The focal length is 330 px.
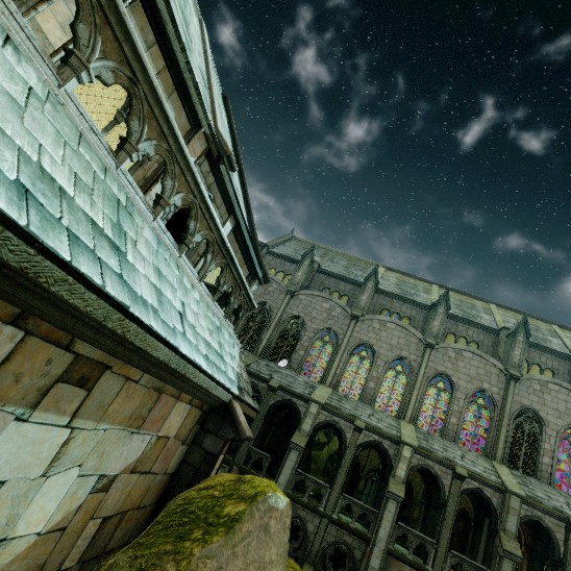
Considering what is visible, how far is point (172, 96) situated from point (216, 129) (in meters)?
2.09

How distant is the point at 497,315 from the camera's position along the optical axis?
31.6 metres

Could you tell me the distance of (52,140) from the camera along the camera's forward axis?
3.05m

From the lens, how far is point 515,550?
1591cm

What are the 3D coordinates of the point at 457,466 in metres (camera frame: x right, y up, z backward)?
(10.03, -10.52, -18.59)

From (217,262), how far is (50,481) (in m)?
4.54

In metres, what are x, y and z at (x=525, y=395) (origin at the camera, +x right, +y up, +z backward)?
(17.16, -7.87, -22.79)

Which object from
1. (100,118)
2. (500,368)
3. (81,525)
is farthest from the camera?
(500,368)

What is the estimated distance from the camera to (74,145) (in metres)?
3.37

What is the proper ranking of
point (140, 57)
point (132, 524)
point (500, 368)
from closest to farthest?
point (140, 57) < point (132, 524) < point (500, 368)

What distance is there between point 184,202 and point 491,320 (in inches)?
1305

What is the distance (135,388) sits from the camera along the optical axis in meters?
4.61

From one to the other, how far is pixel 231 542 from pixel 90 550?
2.37 meters

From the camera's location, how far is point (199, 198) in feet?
19.6

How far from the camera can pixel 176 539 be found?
4.22m

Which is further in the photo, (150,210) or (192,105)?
(192,105)

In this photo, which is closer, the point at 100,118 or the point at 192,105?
the point at 192,105

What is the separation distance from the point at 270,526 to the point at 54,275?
441cm

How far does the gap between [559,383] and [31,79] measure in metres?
30.7

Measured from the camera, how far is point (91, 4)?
136 inches

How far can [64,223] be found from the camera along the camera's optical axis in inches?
112

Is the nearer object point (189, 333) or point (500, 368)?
point (189, 333)

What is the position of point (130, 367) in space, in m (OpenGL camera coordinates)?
(-1.99, -1.06, -4.36)
